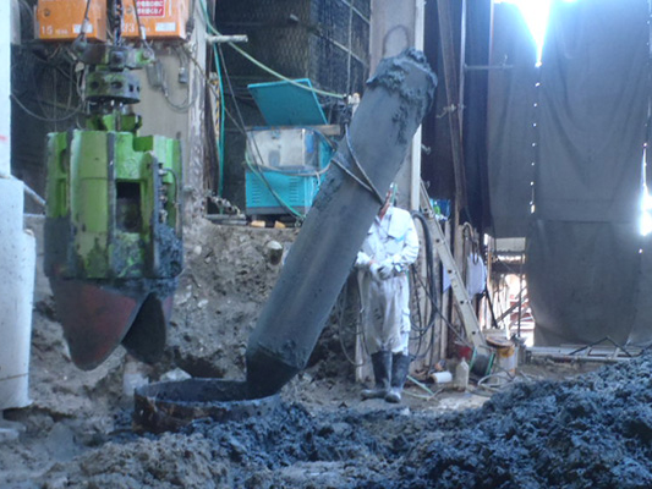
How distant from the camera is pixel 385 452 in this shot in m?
4.26

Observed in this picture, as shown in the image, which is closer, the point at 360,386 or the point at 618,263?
the point at 360,386

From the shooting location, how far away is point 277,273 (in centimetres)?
649

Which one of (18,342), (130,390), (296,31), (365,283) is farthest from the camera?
(296,31)

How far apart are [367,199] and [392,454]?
1.33 metres

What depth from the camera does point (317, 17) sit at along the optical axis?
8789mm

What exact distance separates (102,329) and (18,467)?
44.1 inches

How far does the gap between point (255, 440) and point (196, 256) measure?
272cm

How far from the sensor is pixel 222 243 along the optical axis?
656 cm

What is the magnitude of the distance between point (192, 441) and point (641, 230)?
282 inches

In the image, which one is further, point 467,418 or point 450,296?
point 450,296

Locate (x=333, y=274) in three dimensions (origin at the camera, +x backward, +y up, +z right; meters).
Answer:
(-4.23, -0.15, 0.04)

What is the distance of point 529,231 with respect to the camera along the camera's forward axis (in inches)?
386

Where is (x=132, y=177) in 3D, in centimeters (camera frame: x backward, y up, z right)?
(-299, 24, -70)

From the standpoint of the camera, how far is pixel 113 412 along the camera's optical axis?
4.84 meters

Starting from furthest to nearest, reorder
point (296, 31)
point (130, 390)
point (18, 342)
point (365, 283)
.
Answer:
1. point (296, 31)
2. point (365, 283)
3. point (130, 390)
4. point (18, 342)

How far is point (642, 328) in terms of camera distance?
9.28 metres

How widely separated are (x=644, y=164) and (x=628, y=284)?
1.37 m

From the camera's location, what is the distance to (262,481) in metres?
3.40

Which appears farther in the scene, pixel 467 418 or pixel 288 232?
pixel 288 232

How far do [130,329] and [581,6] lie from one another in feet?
26.4

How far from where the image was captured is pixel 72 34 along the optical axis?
263 inches

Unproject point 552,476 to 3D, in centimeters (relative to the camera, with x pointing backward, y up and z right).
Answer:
(-312, -87, 85)
